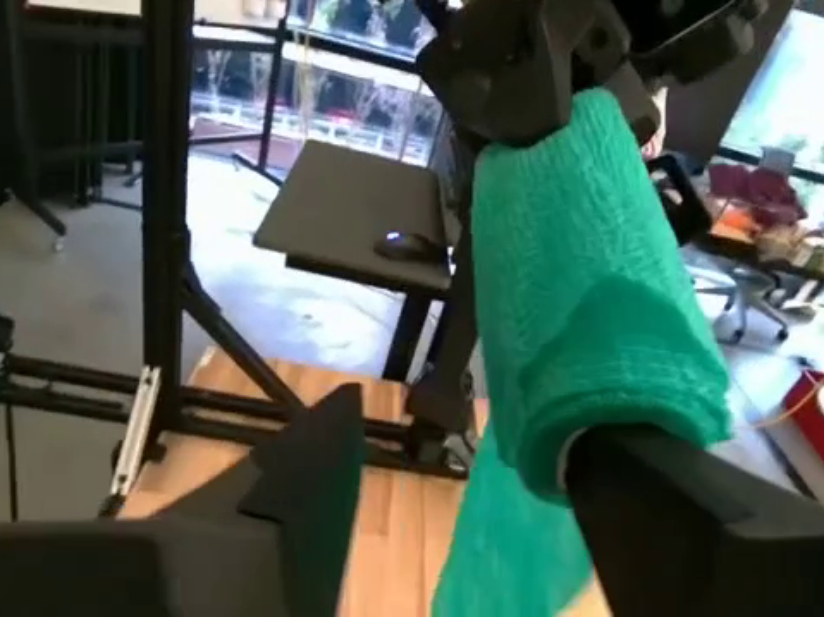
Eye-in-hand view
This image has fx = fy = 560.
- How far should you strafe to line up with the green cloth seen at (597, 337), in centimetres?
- Right 2.0 cm.
